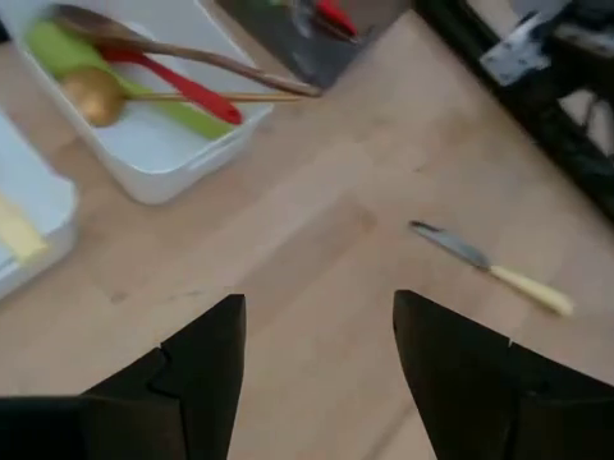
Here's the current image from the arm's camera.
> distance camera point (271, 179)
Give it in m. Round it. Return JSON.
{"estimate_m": 0.41}
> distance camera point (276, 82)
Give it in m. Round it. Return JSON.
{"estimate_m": 0.33}
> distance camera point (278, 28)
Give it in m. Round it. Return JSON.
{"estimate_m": 0.46}
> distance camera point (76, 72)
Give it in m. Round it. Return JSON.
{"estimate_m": 0.33}
